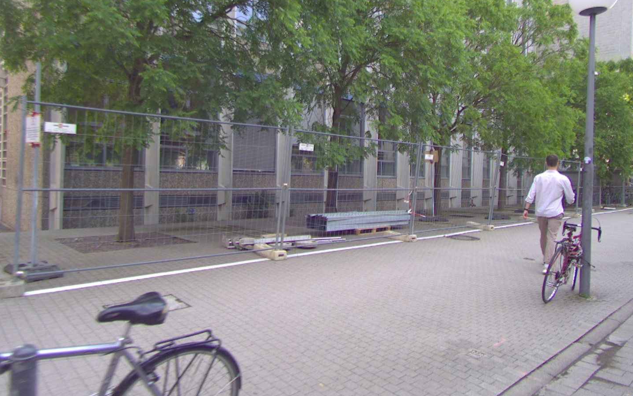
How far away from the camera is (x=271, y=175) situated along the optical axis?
17.3 m

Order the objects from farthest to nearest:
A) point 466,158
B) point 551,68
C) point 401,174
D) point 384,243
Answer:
point 466,158, point 401,174, point 551,68, point 384,243

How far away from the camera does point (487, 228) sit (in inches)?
455

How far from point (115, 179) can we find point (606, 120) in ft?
69.2

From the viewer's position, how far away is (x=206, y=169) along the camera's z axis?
50.3ft

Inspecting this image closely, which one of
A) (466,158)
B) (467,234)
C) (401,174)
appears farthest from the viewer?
(466,158)

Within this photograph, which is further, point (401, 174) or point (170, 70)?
point (401, 174)

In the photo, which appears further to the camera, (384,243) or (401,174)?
(401,174)

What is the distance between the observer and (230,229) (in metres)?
10.1

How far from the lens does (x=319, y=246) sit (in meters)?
7.92

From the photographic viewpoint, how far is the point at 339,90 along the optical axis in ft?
37.7

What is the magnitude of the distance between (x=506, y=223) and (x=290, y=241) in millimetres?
7616

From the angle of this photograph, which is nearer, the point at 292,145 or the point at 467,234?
the point at 292,145

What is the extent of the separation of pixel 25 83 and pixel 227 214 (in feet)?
29.2

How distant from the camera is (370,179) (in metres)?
21.1

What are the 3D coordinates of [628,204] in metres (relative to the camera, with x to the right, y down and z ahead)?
(16.55, 0.34, 24.10)

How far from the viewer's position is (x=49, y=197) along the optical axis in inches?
468

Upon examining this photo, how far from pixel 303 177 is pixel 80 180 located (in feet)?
28.8

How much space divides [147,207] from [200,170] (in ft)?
7.42

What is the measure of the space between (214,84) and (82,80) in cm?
290

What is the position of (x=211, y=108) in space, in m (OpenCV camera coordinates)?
(-1.66, -1.36, 6.84)

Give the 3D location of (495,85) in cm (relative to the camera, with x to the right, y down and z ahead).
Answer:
(608, -368, 1501)

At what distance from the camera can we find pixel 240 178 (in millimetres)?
16310
